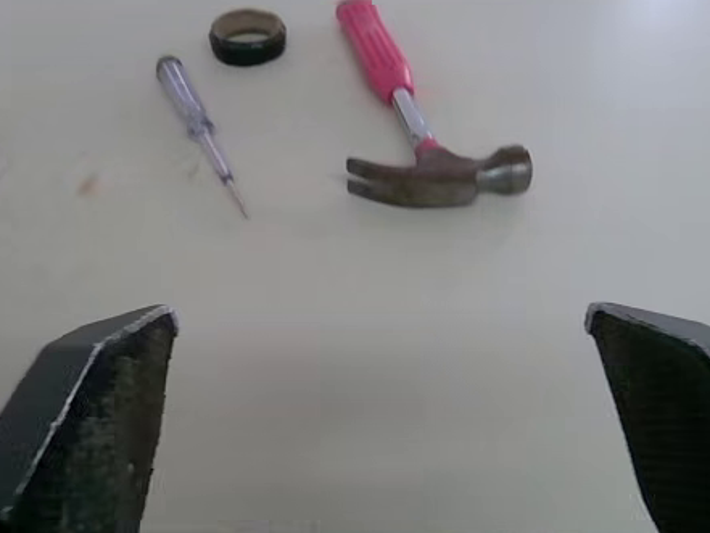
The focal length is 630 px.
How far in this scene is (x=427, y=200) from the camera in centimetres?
24.7

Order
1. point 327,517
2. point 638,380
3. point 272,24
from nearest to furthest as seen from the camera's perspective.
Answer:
point 638,380
point 327,517
point 272,24

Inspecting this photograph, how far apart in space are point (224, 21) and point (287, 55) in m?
0.04

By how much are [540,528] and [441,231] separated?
0.12 meters

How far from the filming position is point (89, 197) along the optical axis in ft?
0.83

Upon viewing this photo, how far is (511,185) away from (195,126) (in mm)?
142

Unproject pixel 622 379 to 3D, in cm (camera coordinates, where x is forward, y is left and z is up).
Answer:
(9.3, -3.9, -1.6)

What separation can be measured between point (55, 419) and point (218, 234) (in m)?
0.18

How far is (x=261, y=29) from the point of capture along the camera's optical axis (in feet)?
1.15

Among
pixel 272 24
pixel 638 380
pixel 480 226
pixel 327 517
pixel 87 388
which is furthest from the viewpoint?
pixel 272 24

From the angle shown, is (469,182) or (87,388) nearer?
(87,388)

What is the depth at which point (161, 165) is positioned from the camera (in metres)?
0.27

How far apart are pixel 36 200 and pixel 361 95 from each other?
156 millimetres

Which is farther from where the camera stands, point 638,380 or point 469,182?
point 469,182

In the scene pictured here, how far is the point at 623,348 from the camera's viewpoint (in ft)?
0.30

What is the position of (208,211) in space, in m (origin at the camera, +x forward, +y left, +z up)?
(0.247, 0.058, 0.021)

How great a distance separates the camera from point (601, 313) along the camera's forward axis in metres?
0.10

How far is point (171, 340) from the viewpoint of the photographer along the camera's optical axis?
0.10 m

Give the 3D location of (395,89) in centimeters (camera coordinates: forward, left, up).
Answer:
(30.0, -1.8, 8.3)

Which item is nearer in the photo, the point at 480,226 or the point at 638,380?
the point at 638,380

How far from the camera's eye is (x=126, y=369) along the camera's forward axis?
7.7 cm

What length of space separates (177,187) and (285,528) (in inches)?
6.04

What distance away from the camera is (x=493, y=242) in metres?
0.23
